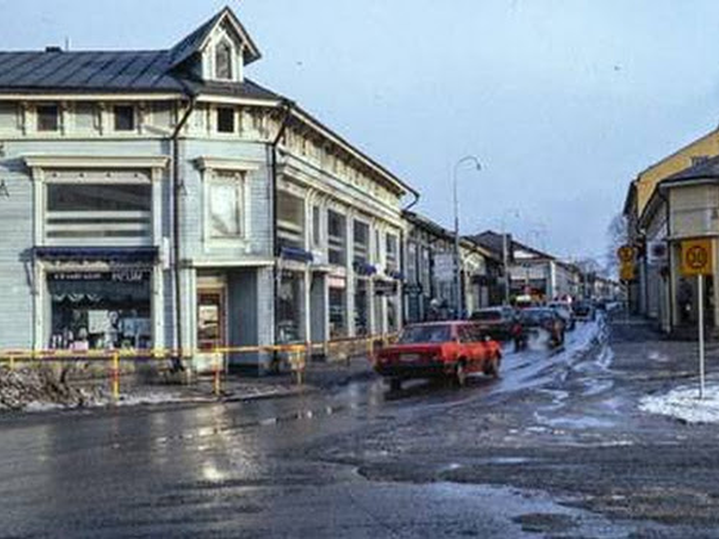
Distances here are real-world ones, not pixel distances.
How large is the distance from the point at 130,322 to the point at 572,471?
21464mm

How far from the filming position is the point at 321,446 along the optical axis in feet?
45.4

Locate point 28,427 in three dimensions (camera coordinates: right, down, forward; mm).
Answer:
(-5517, 2636, 17920)

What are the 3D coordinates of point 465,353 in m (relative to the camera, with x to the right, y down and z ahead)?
(2.67, 2.11, 26.70)

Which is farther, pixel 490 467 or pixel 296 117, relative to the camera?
pixel 296 117

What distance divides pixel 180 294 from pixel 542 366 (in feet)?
36.1

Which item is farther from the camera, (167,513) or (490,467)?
(490,467)

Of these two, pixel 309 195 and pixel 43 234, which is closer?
pixel 43 234

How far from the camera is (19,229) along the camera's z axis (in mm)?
30165

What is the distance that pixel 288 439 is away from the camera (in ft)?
48.8

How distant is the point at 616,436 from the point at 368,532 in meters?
7.05

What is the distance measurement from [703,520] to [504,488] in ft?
7.31

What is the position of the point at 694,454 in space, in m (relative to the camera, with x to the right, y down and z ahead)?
(3.86, 2.12, 12.19)

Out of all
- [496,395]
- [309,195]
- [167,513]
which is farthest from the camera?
[309,195]

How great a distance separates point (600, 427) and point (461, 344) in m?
11.2

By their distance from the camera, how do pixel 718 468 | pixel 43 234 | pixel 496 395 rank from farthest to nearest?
pixel 43 234 > pixel 496 395 > pixel 718 468

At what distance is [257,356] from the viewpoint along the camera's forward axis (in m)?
31.6

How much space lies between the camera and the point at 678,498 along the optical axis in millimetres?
9294

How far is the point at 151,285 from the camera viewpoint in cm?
3031

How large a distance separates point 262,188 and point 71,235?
18.4 ft

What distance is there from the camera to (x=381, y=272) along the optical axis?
4871 centimetres

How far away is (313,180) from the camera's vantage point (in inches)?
1447

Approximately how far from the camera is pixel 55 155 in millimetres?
29971
